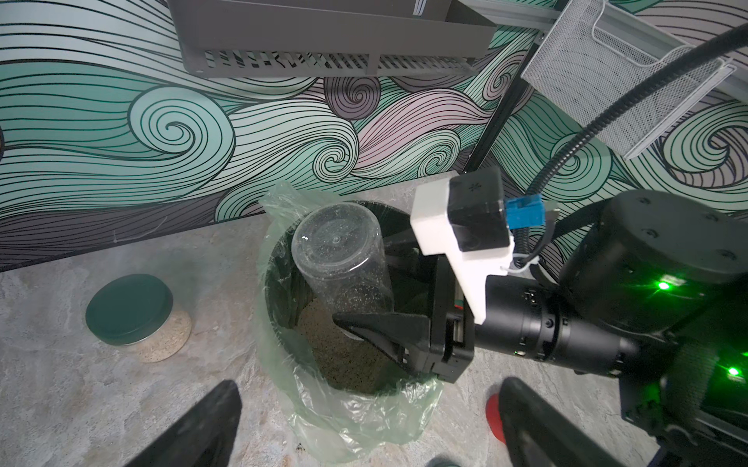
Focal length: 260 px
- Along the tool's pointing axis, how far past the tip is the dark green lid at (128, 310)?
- 19.0 centimetres
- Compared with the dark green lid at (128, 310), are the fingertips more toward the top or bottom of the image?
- bottom
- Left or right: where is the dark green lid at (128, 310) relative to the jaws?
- left
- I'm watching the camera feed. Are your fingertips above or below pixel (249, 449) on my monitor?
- above
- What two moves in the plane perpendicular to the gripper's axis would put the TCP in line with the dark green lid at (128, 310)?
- left by 29.8 centimetres, down by 13.3 centimetres
